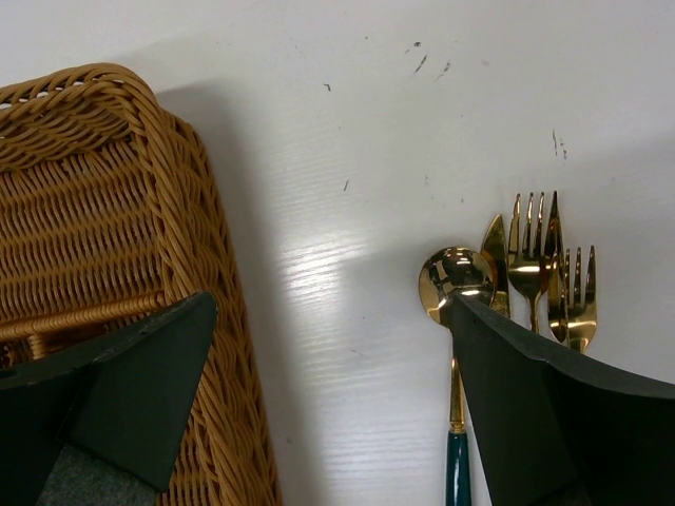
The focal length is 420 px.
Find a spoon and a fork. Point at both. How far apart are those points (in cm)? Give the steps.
Spoon: at (454, 271), depth ≈ 20.1 cm
Fork: at (528, 279), depth ≈ 21.9 cm
Difference in the image plane ≈ 4.5 cm
Depth difference = 21.9 − 20.1 = 1.8 cm
Total distance = √(difference in the image plane² + depth difference²) = √(4.5² + 1.8²) = 4.8 cm
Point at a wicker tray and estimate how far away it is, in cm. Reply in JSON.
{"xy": [113, 227], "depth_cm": 27.0}
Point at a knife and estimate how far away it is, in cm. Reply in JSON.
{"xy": [493, 250], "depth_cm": 22.4}
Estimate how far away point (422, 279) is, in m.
0.224
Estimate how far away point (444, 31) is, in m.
0.230
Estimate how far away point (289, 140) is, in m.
0.250
